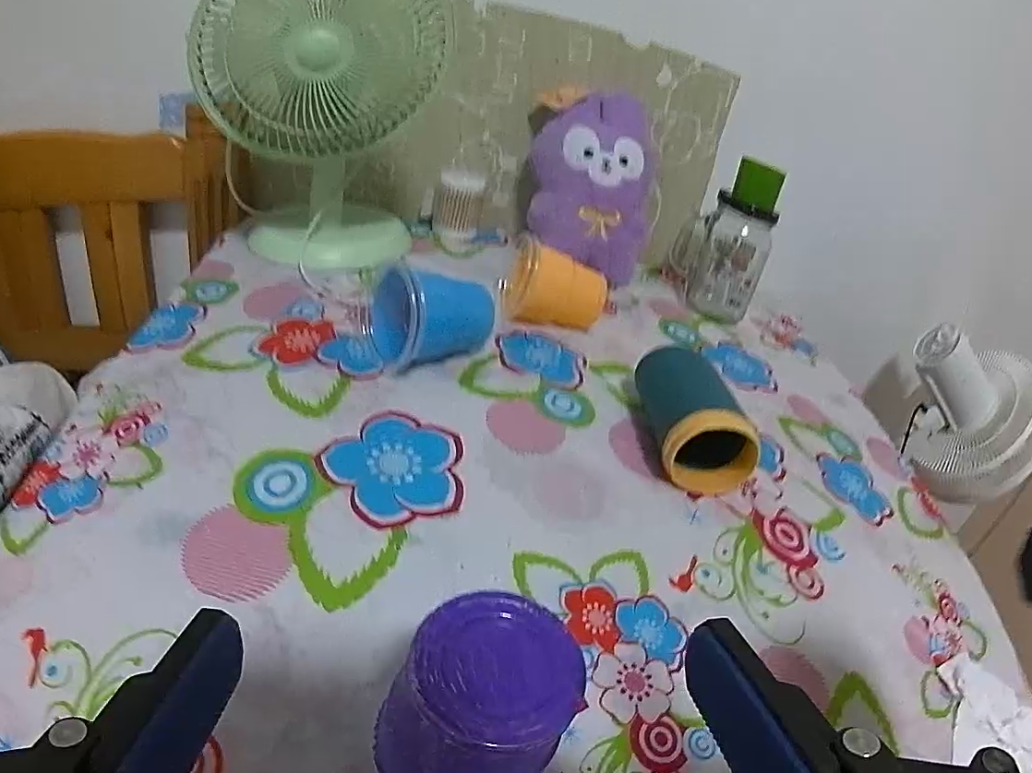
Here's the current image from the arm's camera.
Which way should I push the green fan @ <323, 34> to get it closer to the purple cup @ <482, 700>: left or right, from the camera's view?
right

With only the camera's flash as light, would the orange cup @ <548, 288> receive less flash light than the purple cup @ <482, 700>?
yes

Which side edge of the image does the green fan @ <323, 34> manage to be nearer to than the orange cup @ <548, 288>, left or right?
left

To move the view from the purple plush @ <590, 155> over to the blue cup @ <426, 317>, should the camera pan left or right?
left

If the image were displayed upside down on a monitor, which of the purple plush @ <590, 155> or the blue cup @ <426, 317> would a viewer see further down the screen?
the purple plush

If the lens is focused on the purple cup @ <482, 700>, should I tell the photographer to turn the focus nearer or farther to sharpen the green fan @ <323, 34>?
farther

